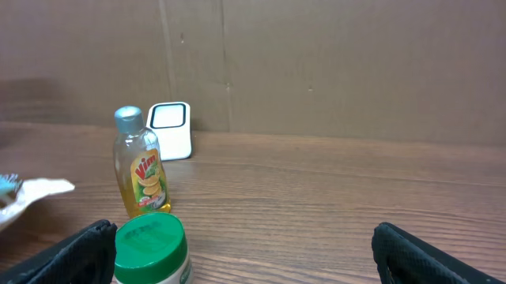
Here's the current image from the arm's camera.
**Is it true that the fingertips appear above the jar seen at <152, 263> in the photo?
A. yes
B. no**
A. yes

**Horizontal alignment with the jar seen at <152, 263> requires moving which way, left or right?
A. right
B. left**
B. left

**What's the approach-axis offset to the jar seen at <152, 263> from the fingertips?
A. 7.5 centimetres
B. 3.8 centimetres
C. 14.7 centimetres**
A. 7.5 centimetres

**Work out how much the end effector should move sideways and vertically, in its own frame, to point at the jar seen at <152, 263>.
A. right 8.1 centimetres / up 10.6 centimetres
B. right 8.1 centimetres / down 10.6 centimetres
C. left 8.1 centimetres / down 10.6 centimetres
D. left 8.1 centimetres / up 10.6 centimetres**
C. left 8.1 centimetres / down 10.6 centimetres

